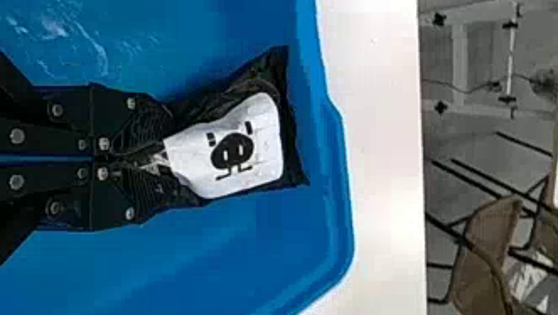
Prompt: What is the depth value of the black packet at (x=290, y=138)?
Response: About 22.3 cm

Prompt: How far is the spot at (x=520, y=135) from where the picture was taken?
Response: About 234.6 cm

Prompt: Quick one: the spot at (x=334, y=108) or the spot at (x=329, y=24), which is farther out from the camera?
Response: The spot at (x=329, y=24)

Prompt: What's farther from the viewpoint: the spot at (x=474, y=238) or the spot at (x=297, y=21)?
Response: The spot at (x=474, y=238)

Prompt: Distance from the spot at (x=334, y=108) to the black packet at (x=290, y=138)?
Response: About 3.2 cm

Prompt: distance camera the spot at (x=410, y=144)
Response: About 39.3 cm

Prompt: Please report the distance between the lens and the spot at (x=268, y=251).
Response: About 26.8 cm

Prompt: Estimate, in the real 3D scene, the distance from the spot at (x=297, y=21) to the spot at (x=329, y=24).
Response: About 10.7 cm

